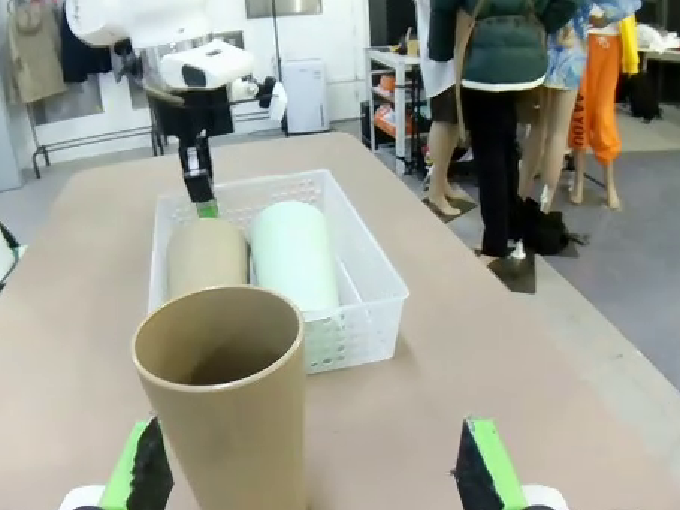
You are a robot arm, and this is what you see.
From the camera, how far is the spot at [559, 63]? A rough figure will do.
204 cm.
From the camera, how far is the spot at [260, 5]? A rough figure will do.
384 cm.
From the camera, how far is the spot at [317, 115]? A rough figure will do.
419 cm.
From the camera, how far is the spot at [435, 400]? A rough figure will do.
43 cm.
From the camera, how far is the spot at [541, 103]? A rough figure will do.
222 cm.
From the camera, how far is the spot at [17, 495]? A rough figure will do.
34 cm.
